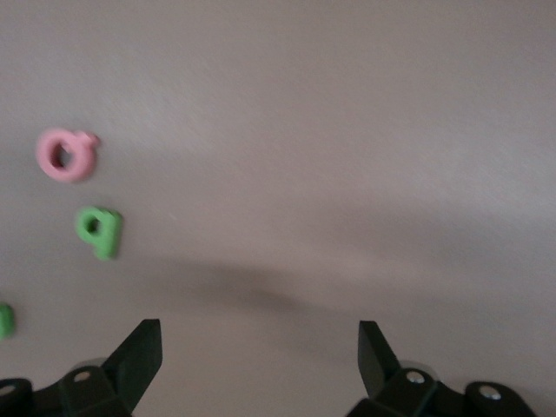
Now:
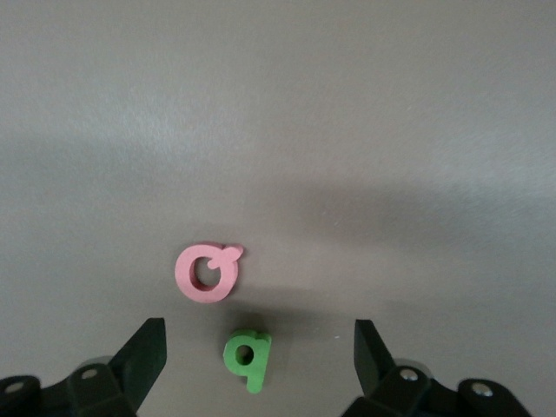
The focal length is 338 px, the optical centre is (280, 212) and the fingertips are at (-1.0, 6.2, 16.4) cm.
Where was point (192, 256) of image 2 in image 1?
[50, 138]
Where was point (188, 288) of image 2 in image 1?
[44, 164]
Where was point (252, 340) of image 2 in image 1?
[100, 214]
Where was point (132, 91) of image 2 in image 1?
out of view
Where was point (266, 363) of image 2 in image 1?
[112, 235]
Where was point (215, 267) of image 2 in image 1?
[71, 151]
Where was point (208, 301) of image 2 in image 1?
[63, 178]
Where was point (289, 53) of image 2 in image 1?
out of view
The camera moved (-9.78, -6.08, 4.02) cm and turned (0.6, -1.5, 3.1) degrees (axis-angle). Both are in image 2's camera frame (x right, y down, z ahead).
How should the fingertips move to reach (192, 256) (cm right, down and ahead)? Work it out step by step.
Match in image 1: (50, 138)
Lens distortion: small
Corrected for the turn = (50, 138) rotated by (-0.6, 1.5, -3.1) degrees = (60, 155)
Parallax in x = 60 - 192 = -132 px
Pixels from centre = 60 - 280 = -220 px
Depth = (focal length × move right - pixels from centre × move ahead) / parallax = (338 × (-9.78) - (-220) × 4.02) / (-132) = (-3305.64 - (-884.4)) / (-132) = -2421.24 / (-132) = 18.3 cm
Right of the camera = (x - centre x) × depth / focal length = (192 - 280) × 18.3 / 338 = -4.8 cm
Down from the camera = (y - centre y) × depth / focal length = (256 - 212) × 18.3 / 338 = 2.4 cm
Offset = (right, down, depth) - fingertips = (-4.8, 2.4, 18.3) - (-1.0, 6.2, 16.4) = (-3.8, -3.8, 1.9) cm
Between the fingers? no
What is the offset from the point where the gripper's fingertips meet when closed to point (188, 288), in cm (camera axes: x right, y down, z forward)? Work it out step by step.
Match in image 1: (44, 164)
Lens distortion: small
Corrected for the turn = (44, 164) rotated by (-0.6, 1.5, -3.1) degrees = (55, 181)
Parallax in x = 55 - 188 = -133 px
Pixels from centre = 55 - 280 = -225 px
Depth = (focal length × move right - pixels from centre × move ahead) / parallax = (338 × (-9.78) - (-225) × 4.02) / (-133) = (-3305.64 - (-904.5)) / (-133) = -2401.14 / (-133) = 18.1 cm
Right of the camera = (x - centre x) × depth / focal length = (188 - 280) × 18.1 / 338 = -4.9 cm
Down from the camera = (y - centre y) × depth / focal length = (288 - 212) × 18.1 / 338 = 4.1 cm
Offset = (right, down, depth) - fingertips = (-4.9, 4.1, 18.1) - (-1.0, 6.2, 16.4) = (-3.9, -2.1, 1.7) cm
Between the fingers? no
